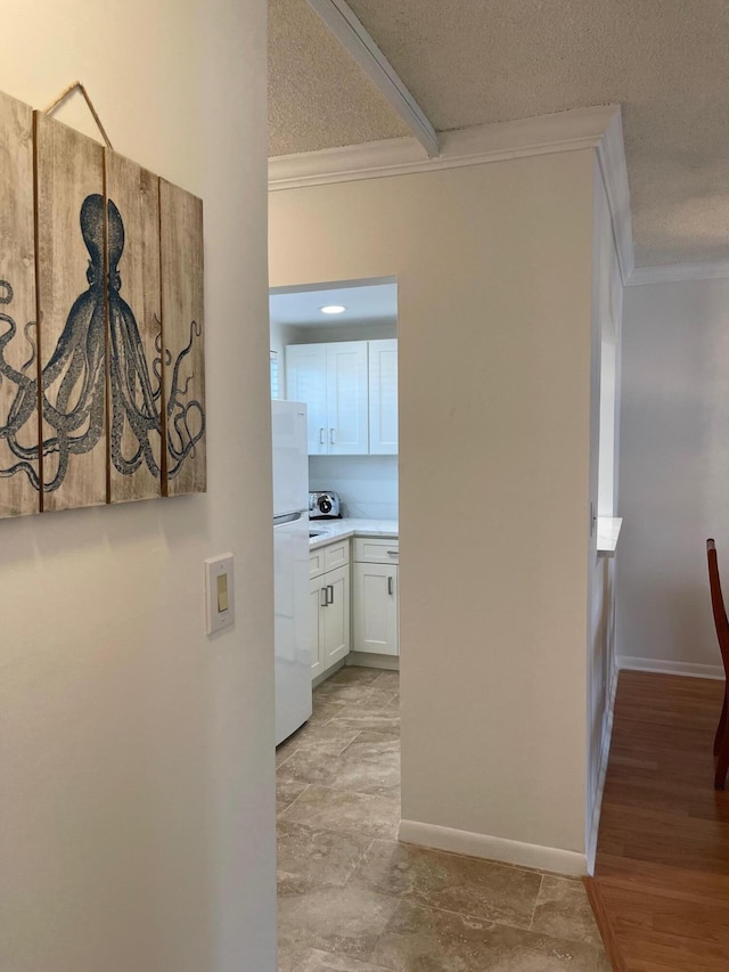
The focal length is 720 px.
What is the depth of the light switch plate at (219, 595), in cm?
114.8
